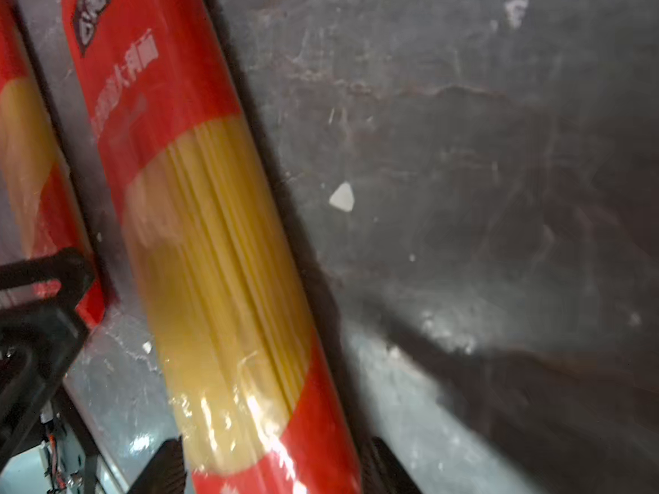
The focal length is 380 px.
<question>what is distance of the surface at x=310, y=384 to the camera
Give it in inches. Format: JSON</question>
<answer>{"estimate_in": 4.7}</answer>
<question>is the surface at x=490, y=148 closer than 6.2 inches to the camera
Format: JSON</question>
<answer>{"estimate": true}</answer>
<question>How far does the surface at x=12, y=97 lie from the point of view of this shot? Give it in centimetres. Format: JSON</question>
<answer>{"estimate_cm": 24.3}</answer>
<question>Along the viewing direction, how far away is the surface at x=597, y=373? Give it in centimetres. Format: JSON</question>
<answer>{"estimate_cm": 9.3}</answer>
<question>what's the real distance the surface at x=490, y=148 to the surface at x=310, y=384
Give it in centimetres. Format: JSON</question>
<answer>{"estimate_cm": 7.9}</answer>
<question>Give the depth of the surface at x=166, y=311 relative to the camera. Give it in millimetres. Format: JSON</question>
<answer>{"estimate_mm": 138}</answer>
